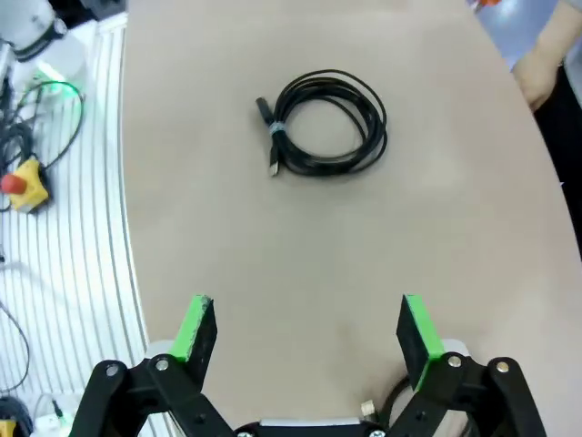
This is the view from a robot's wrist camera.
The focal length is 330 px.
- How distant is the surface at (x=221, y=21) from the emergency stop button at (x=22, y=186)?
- Around 448 mm.
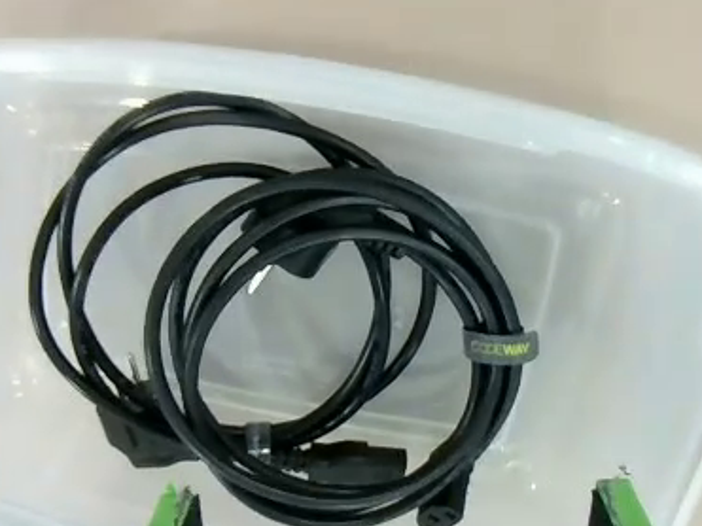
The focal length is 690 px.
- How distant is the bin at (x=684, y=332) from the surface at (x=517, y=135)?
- Around 106 mm.
